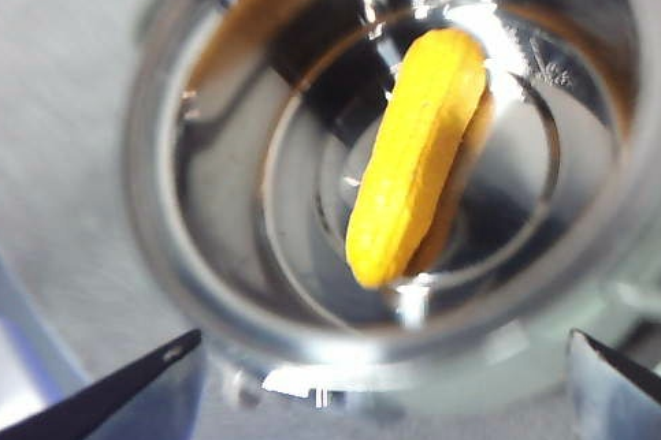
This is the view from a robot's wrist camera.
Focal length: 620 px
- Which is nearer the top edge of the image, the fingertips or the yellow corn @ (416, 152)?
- The yellow corn @ (416, 152) is closer to the top edge than the fingertips.
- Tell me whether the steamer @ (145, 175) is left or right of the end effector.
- Left!
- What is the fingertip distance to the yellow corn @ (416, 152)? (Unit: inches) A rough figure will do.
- Close to 7 inches.
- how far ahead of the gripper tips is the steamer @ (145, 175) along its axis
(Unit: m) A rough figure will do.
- About 0.14 meters along the axis.
